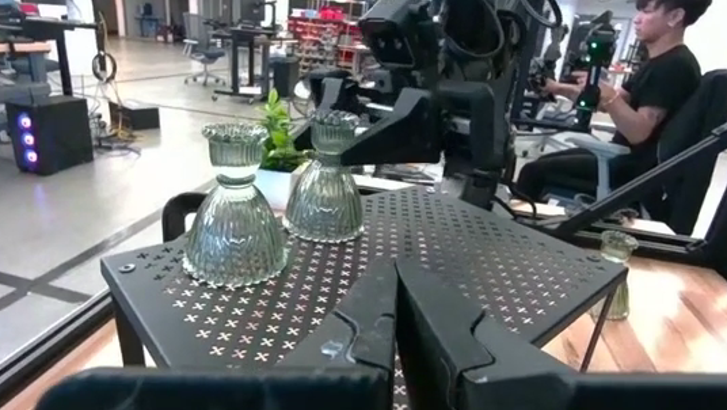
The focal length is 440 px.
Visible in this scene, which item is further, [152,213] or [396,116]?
[152,213]

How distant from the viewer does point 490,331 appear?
6.9 cm

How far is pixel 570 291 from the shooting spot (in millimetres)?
320

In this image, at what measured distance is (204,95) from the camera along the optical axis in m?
4.99

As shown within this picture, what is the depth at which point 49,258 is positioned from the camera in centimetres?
233.1

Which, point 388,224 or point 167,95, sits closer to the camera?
point 388,224

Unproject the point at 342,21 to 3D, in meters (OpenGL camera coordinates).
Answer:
(-0.210, 1.811, -4.343)

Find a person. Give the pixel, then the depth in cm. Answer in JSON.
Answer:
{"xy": [655, 72], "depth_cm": 168.4}

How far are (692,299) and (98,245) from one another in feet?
9.11

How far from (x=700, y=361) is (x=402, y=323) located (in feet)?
1.86

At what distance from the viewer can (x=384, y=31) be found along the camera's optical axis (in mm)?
343

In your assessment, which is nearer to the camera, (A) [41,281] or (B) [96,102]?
(A) [41,281]

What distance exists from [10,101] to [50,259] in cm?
187.0

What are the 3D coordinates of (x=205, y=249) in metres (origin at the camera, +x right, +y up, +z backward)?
(-0.102, -0.029, -0.281)

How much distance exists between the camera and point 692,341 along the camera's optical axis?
0.53 metres

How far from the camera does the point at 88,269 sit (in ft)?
7.45

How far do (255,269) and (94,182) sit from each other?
3.77 m

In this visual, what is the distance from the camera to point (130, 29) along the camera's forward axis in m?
4.78
